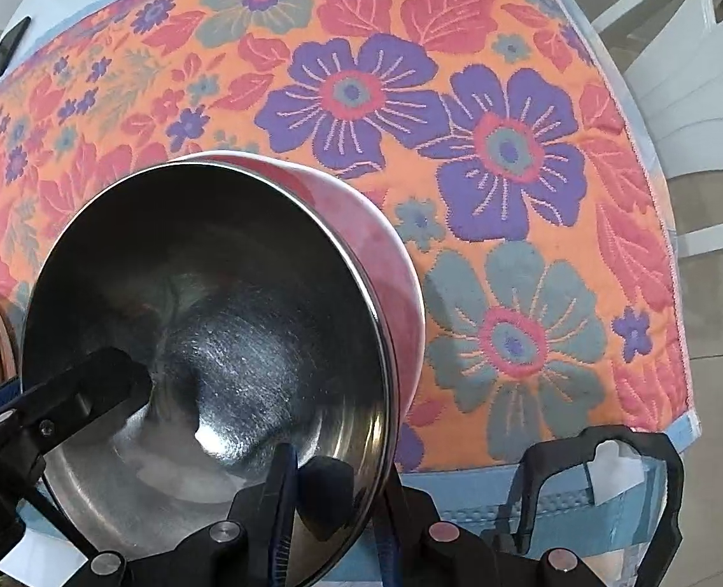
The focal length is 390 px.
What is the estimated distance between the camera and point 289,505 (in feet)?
0.272

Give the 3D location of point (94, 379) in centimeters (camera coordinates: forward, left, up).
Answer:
(9.7, 8.0, -2.3)

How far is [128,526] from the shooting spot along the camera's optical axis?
100mm

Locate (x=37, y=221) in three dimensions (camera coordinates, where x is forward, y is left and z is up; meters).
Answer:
(0.237, 0.259, 0.073)

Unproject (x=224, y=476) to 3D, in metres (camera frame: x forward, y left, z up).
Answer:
(0.128, 0.050, -0.067)

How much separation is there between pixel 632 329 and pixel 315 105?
0.216 metres

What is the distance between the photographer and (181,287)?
12.7 cm

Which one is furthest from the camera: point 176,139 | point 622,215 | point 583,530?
point 176,139

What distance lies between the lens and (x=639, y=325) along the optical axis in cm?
17.2

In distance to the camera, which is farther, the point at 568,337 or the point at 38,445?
the point at 568,337

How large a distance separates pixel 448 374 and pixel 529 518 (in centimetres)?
8.1

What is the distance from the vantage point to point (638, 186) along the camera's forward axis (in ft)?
0.606

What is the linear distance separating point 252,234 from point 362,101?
0.141 m

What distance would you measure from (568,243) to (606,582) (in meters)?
0.201

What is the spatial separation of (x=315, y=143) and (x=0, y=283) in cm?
29.0

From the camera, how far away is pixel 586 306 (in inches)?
7.03

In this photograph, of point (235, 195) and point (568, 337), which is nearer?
point (235, 195)

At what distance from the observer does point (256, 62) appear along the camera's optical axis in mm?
230

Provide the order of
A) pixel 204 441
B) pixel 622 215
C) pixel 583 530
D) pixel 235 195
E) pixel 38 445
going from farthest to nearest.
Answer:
1. pixel 622 215
2. pixel 583 530
3. pixel 204 441
4. pixel 235 195
5. pixel 38 445

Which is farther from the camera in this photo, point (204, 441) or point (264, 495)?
point (204, 441)

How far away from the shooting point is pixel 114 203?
106mm

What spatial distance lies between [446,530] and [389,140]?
191 millimetres

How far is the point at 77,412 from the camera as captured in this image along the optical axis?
0.087 m
